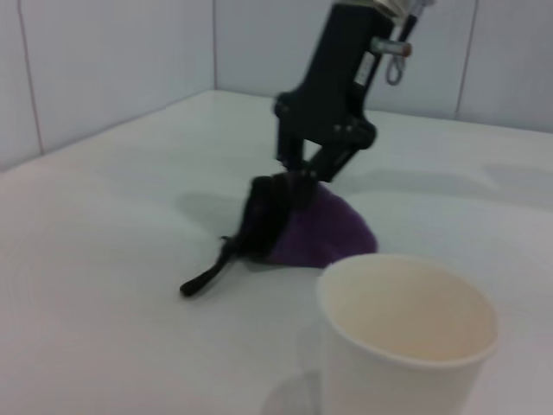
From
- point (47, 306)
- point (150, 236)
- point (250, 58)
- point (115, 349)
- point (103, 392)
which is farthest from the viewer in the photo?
point (250, 58)

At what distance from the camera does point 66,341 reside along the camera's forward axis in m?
0.30

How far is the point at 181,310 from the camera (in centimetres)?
33.4

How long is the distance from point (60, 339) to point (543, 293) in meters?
0.32

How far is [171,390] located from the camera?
0.27 m

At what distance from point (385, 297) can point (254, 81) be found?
26.62 inches

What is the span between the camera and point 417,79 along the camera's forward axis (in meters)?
0.79

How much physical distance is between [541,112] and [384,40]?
0.51 metres

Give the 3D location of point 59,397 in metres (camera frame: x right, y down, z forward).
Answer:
(-0.106, 0.094, 0.266)

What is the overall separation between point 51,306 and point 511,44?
26.99 inches

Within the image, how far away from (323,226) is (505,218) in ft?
0.66

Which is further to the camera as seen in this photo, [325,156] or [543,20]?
[543,20]

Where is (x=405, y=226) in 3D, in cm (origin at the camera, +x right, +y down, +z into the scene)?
(11.7, 1.5, 45.9)

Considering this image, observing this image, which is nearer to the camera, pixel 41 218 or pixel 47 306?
pixel 47 306

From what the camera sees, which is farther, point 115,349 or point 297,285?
point 297,285

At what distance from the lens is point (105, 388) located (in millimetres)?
272

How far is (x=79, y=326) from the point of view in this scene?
1.036 ft

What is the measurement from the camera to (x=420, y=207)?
19.58 inches

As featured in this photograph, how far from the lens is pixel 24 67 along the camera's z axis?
20.71 inches

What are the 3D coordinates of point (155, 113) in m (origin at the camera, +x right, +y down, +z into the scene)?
(-0.162, -0.136, 0.743)

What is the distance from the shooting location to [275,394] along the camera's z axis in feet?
0.90

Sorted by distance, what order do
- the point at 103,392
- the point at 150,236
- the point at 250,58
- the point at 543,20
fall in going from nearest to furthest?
the point at 103,392 < the point at 150,236 < the point at 543,20 < the point at 250,58

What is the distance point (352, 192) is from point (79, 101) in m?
0.33
